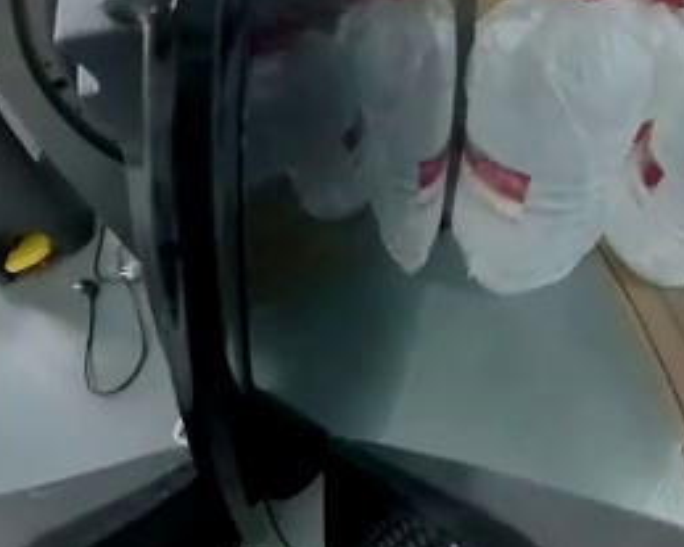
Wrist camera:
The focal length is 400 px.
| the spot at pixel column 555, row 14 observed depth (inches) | 16.7 |
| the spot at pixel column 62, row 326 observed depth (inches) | 32.1 |
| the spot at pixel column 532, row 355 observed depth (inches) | 27.8 |
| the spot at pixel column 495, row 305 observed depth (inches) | 30.1 |
